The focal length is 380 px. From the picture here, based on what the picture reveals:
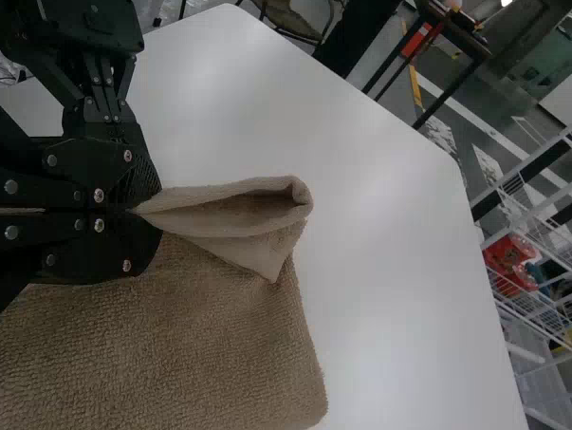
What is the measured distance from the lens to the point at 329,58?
242.6cm

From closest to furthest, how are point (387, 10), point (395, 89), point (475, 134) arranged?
1. point (387, 10)
2. point (395, 89)
3. point (475, 134)

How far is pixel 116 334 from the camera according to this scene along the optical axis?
23.6 cm

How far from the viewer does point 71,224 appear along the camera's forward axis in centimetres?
13.4

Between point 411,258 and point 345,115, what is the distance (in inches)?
12.00

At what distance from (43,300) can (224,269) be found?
12.2cm

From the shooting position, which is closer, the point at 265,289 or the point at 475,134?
the point at 265,289

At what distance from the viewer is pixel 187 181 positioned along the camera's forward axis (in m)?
0.366

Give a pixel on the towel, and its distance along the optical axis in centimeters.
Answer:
(209, 335), 26.3 centimeters

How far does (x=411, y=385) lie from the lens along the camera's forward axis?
0.341 meters

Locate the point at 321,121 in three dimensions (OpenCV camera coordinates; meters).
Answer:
(0.056, -0.150, 0.599)

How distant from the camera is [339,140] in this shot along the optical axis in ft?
1.931

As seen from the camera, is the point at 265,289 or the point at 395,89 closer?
the point at 265,289

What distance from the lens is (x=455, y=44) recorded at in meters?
1.533

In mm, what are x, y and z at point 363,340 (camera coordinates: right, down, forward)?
(72, 117, 348)

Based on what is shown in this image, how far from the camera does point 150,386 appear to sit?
8.95 inches

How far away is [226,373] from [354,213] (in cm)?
28.1

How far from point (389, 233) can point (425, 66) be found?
17.746ft
